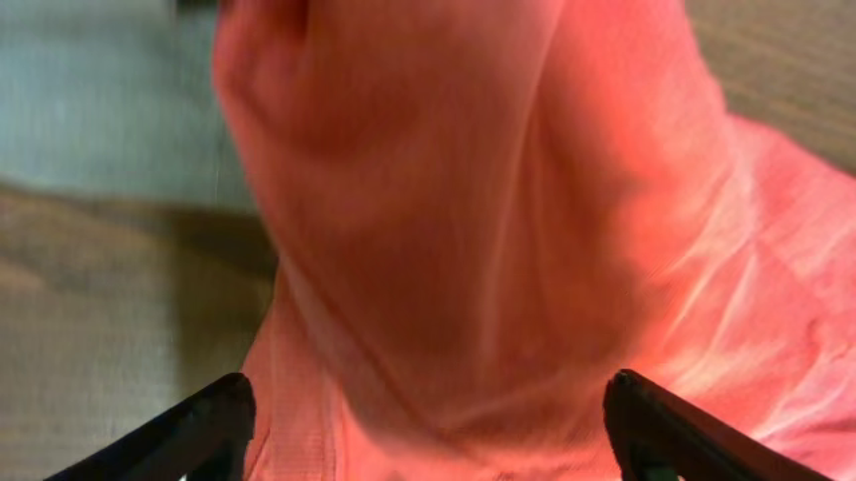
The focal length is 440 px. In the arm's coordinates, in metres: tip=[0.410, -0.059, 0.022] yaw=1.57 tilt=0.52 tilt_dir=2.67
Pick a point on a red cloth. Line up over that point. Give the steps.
Red cloth: pixel (545, 227)
Where the gripper would land: (406, 367)
Offset right in the picture ~ 0.041 m
Offset up in the picture ~ 0.038 m
Picture right, in the arm's axes = (cos(yaw), sin(yaw)) = (cos(1.57), sin(1.57)) = (0.001, 1.000)
Picture up, in the arm's axes = (-sin(yaw), cos(yaw)) = (-1.000, 0.001)
Move = offset right * picture right + offset up * picture up = 0.041 * (0.001, 1.000) + 0.038 * (-1.000, 0.001) = (-0.038, 0.041) m
New position = tip + move = (0.410, -0.059) + (-0.038, 0.041) = (0.372, -0.018) m
Length of the move = sqrt((-0.038)**2 + 0.041**2) = 0.056 m
Lined up before the move (within 0.02 m)? 0.056 >= 0.02, so no
